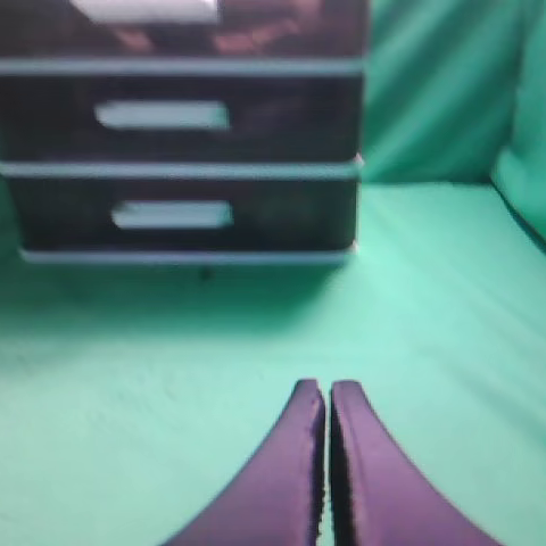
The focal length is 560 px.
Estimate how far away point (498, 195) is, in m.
0.646
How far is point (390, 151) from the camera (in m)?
0.686
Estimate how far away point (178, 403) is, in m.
0.370
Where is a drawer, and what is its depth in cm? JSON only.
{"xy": [87, 118], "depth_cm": 48.0}
